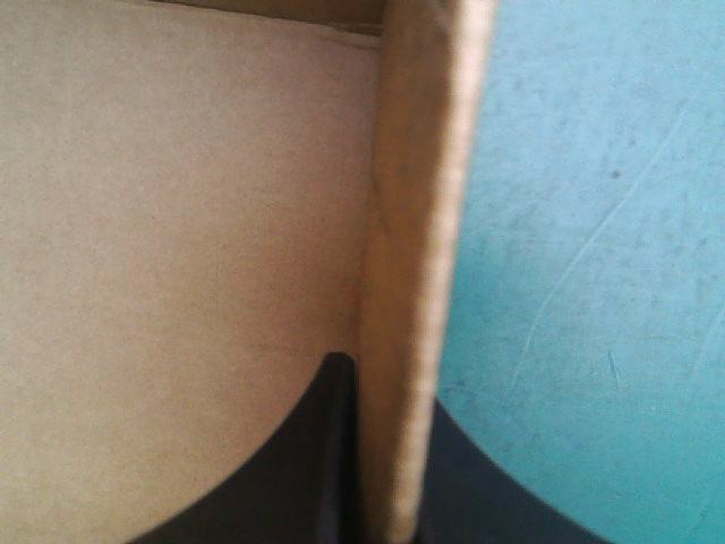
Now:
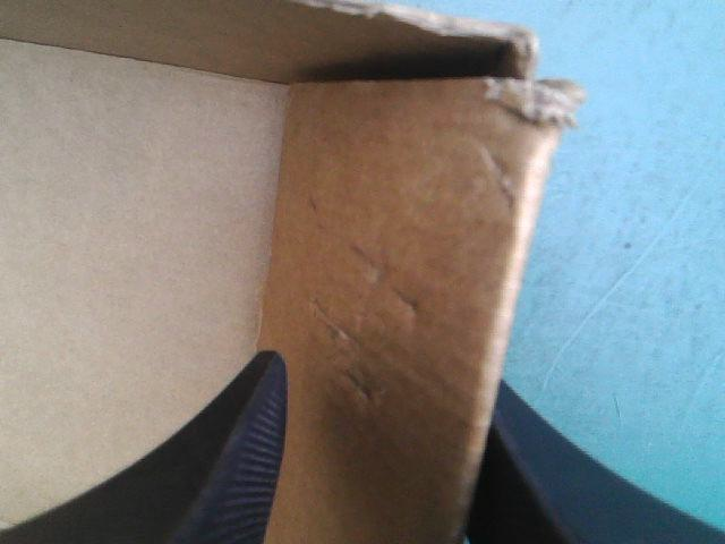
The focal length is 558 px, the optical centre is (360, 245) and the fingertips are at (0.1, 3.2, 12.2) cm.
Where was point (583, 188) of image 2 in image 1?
[559, 109]
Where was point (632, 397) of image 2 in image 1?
[630, 354]
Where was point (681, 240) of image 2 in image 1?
[679, 164]
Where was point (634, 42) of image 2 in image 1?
out of view
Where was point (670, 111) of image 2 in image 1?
[658, 6]
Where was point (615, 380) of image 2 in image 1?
[609, 335]
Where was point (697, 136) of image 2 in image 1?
[691, 36]
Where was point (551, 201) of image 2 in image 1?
[522, 126]
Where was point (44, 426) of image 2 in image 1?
out of view
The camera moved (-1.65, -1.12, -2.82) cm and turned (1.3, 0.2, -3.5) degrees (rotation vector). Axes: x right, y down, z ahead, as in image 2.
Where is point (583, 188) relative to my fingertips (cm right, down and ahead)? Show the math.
Same point in image 1: (559, 109)
Lens distortion: small
Corrected for the turn = (559, 109) rotated by (-1.3, -0.2, 3.5) degrees = (563, 135)
Parallax in y = 135 - 188 = -53 px
Pixels from centre = 135 - 245 = -110 px
Depth = (focal length * move down - pixels from centre * move ahead) / parallax = (558 * (-1.12) - (-110) * (-2.82)) / (-53) = (-624.96 - 310.2) / (-53) = -935.16 / (-53) = 17.6 cm
Right of the camera = (x - centre x) * depth / focal length = (583 - 360) * 17.6 / 558 = 7.0 cm
Down from the camera = (y - centre y) * depth / focal length = (188 - 245) * 17.6 / 558 = -1.8 cm
Offset = (right, down, depth) - fingertips = (7.0, -1.8, 17.6) - (0.1, 3.2, 12.2) = (6.9, -5.0, 5.4) cm
Is that point where the fingertips would close? no
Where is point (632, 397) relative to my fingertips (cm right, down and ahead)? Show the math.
Same point in image 1: (630, 354)
Lens distortion: small, but the shift is too small to rely on once the turn is undone
Depth: about 18.7 cm
Right of the camera = (x - centre x) * depth / focal length = (632 - 360) * 18.7 / 558 = 9.1 cm
Down from the camera = (y - centre y) * depth / focal length = (397 - 245) * 18.7 / 558 = 5.1 cm
Offset = (right, down, depth) - fingertips = (9.1, 5.1, 18.7) - (0.1, 3.2, 12.2) = (9.0, 1.9, 6.5) cm
Is that point where the fingertips would close? no
